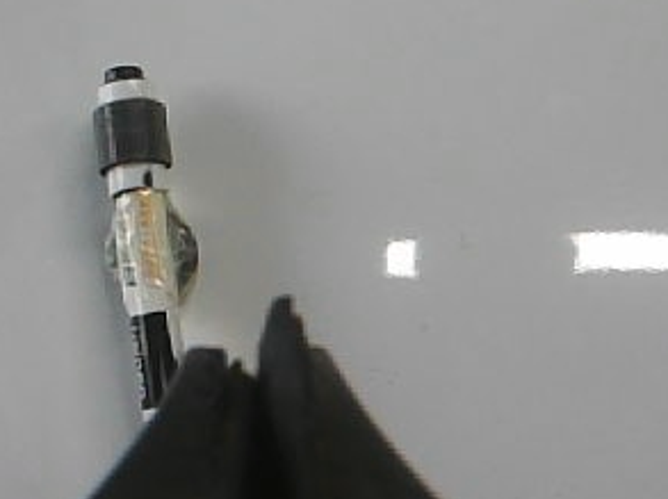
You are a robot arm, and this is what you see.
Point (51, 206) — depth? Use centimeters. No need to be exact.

38 centimeters

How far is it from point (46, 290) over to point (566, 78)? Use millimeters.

189 millimeters

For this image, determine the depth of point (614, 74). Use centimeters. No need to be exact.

38 centimeters

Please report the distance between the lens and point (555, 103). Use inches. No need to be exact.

15 inches

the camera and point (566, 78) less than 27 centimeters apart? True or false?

false

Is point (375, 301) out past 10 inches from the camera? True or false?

true

